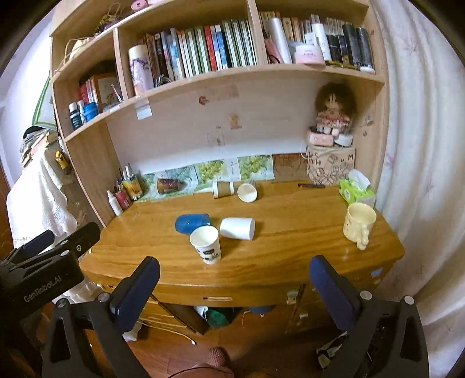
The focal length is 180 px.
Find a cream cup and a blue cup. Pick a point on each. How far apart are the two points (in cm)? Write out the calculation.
Cream cup: at (248, 192), depth ~ 65.3 cm
Blue cup: at (192, 223), depth ~ 52.9 cm
Gap across the image ~ 20.4 cm
Depth gap = 65.3 - 52.9 = 12.4 cm
Total distance = sqrt(gap across the image**2 + depth gap**2) = sqrt(20.4**2 + 12.4**2) = 23.9 cm
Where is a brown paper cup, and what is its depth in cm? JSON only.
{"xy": [222, 189], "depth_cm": 68.9}
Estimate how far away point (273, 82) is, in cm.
57.8
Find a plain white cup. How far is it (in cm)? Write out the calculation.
Location: (237, 228)
Opposite edges: (236, 239), (237, 217)
Size in pixels = sqrt((237 - 236)**2 + (239 - 217)**2) = 22 px
Physical size ~ 6.0 cm
Distance = focal length * physical size / size in pixels = 180 * 6.0 / 22 = 49.1 cm
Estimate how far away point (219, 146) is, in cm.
75.4
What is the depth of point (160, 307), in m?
0.572
